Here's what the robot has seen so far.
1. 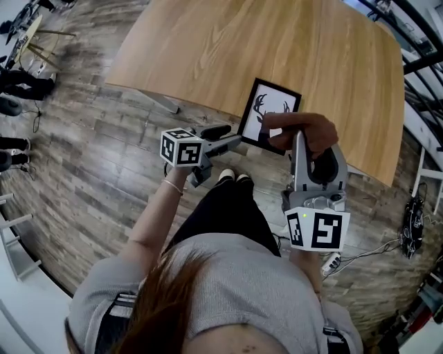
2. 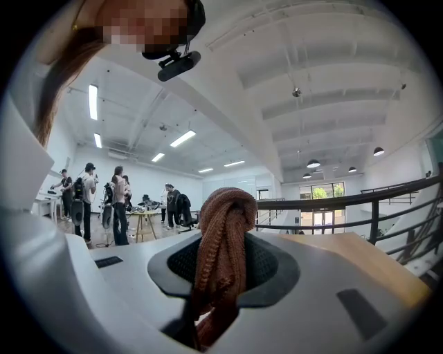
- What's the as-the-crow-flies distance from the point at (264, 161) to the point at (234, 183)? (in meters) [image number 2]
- Approx. 3.46 m.
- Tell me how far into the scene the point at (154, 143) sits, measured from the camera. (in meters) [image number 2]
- Approx. 4.43 m.
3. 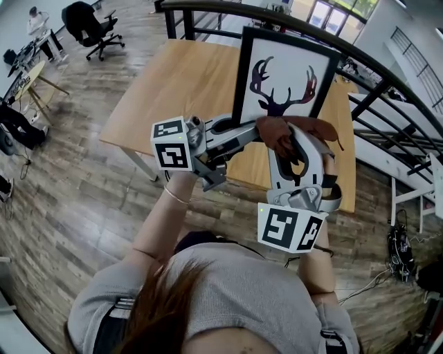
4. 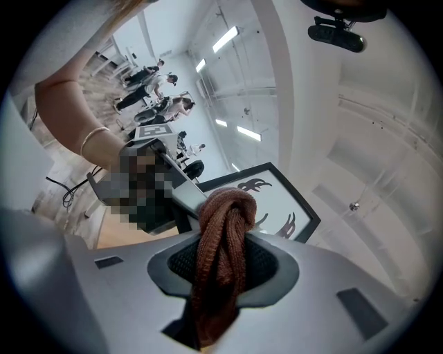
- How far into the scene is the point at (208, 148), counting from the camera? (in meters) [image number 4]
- Approx. 6.91 m.
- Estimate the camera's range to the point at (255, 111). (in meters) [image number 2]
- Approx. 2.70 m.
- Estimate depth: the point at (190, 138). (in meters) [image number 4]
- Approx. 6.14 m.
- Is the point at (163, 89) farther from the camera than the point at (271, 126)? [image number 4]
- Yes.
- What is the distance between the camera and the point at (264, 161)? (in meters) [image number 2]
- Approx. 3.14 m.
